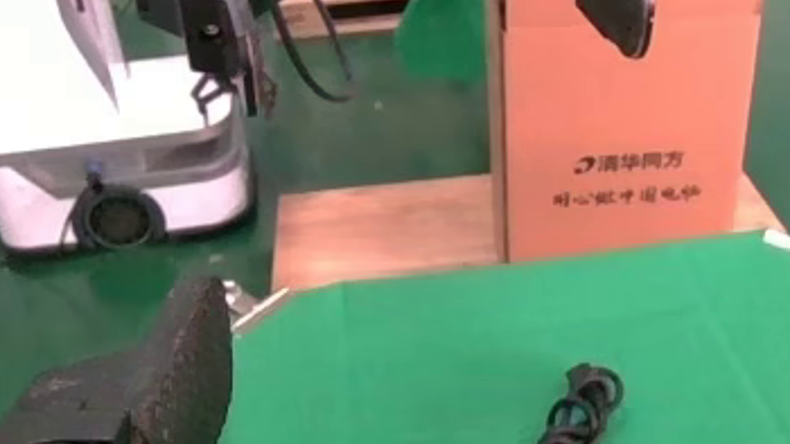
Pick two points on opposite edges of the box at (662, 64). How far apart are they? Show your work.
Actual size ~ 40.0 cm
Edges: (491, 72), (755, 61)
Size in pixels = sqrt((755 - 491)**2 + (72 - 61)**2) = 264 px
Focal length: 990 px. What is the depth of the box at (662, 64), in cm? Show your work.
Depth = focal length * actual size / size in pixels = 990 * 40.0 / 264 = 150.0 cm
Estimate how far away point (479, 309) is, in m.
0.90
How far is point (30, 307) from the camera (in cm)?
200.9
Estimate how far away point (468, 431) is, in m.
0.77
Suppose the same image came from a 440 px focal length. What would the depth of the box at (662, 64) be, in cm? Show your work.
Depth = focal length * actual size / size in pixels = 440 * 40.0 / 264 = 66.7 cm
